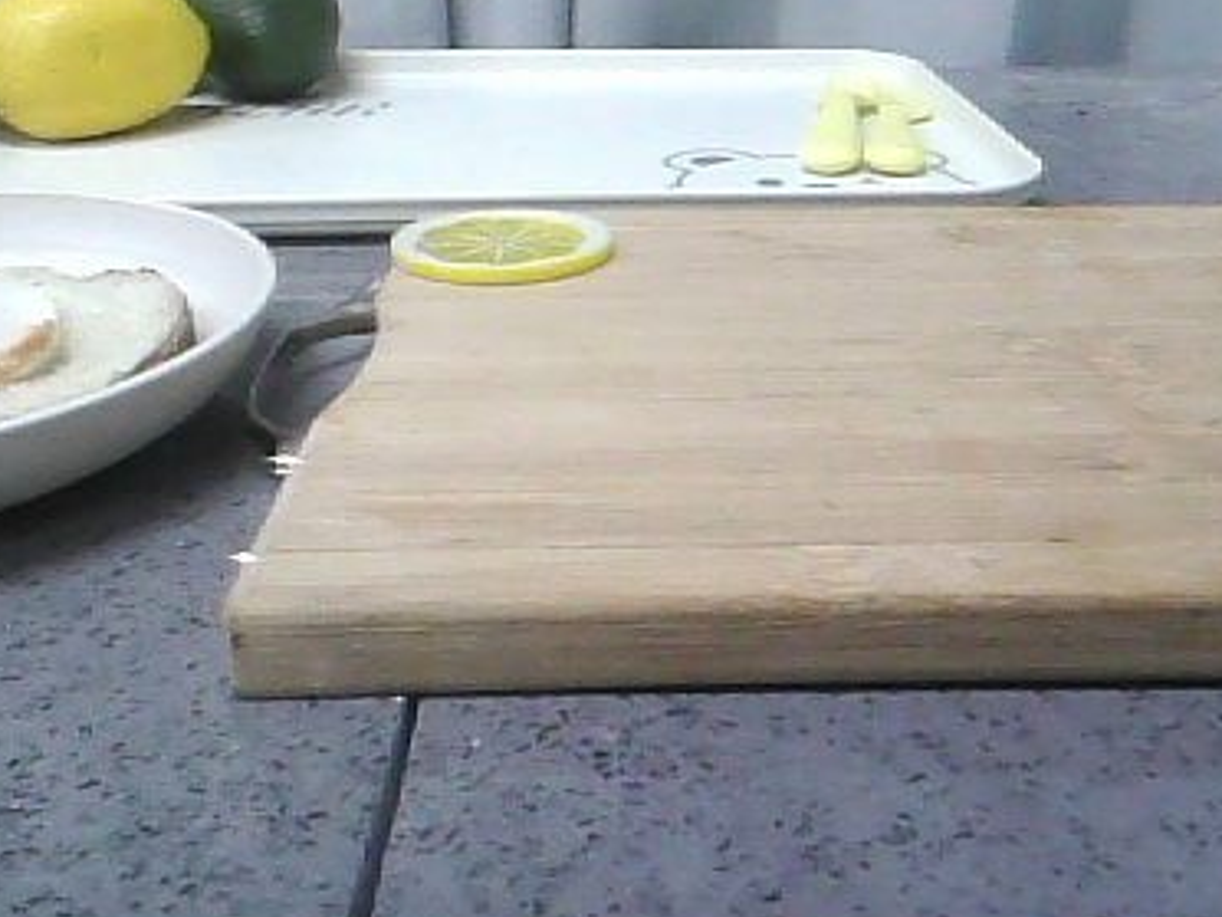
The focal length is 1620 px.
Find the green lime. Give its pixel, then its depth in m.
(271, 8), 0.650 m
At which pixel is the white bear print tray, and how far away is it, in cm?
(809, 146), 56.7 cm
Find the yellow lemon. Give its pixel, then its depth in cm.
(77, 50), 58.6 cm
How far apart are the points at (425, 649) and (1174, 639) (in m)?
0.119
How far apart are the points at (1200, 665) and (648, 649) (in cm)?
8.9
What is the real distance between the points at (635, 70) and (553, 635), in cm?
52.5
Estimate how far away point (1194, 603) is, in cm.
25.7
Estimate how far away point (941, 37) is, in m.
0.812
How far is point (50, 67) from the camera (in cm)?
58.3
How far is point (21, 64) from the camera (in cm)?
58.1
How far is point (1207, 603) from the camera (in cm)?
25.7
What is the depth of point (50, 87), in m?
0.584
